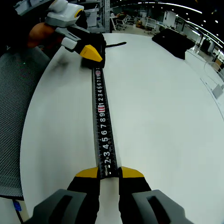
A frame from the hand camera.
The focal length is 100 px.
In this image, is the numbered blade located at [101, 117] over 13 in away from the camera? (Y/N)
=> N.
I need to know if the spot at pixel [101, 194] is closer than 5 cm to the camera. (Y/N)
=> N.
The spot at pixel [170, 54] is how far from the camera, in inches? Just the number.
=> 12.0
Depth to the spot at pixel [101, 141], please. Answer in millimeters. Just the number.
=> 125
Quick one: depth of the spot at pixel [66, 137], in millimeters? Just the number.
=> 139
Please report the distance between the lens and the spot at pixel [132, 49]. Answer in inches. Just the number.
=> 11.5
